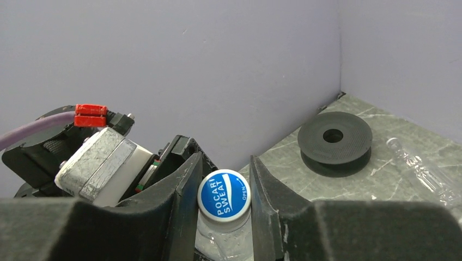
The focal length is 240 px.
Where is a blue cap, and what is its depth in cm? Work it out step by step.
Pixel: (223, 194)
Edges: (224, 169), (224, 222)
Span in the image = 222 − 169 = 53 px
True span ≈ 2.7 cm
Depth = focal length × true span ÷ span in the image = 240 × 2.7 ÷ 53 = 12.2 cm
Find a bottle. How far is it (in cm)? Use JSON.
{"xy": [429, 179], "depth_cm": 57.3}
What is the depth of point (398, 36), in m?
0.602
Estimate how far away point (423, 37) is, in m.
0.552
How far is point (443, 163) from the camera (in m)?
0.585
